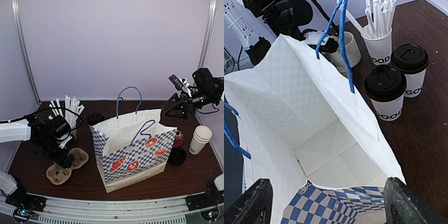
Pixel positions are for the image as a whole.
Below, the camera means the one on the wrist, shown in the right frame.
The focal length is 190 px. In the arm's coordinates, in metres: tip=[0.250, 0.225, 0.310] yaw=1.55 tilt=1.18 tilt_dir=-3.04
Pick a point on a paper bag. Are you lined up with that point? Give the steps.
Paper bag: pixel (328, 141)
Where the gripper would land if lowered straight down: (375, 217)
Offset right in the picture ≈ -0.093 m
Offset up in the picture ≈ 0.192 m
Picture right, in the arm's axes = (cos(yaw), sin(yaw)) = (cos(1.55), sin(1.55)) = (0.021, 1.000)
Picture up, in the arm's axes = (-sin(yaw), cos(yaw)) = (-1.000, 0.021)
Move = offset right · picture right + offset up · picture up = -0.093 · (0.021, 1.000) + 0.192 · (-1.000, 0.021) = (-0.194, -0.089) m
Goal = tip + move = (0.250, 0.225) + (-0.194, -0.089) = (0.056, 0.136) m
Distance to move = √((-0.194)² + (-0.089)²) = 0.213 m
Lined up (within 0.02 m)? 0.213 ≥ 0.02, so no
